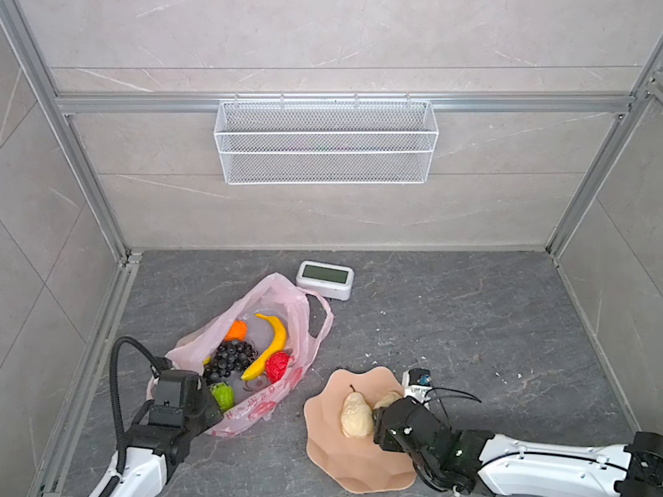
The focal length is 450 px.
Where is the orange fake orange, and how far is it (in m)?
(238, 331), 1.006 m
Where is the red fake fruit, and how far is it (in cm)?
(275, 364), 93.3 cm
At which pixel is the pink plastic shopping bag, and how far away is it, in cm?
(304, 319), 94.9 cm
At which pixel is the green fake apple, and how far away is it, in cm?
(224, 394), 89.5 cm
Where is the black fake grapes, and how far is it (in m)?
(230, 357), 0.960 m
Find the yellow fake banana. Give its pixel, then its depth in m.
(275, 347), 1.000 m
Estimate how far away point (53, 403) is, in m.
0.975
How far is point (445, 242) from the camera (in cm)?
126.1
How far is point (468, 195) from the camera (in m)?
1.141
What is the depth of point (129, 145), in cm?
102.6
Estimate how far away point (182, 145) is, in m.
1.030
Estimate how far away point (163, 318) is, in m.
1.092
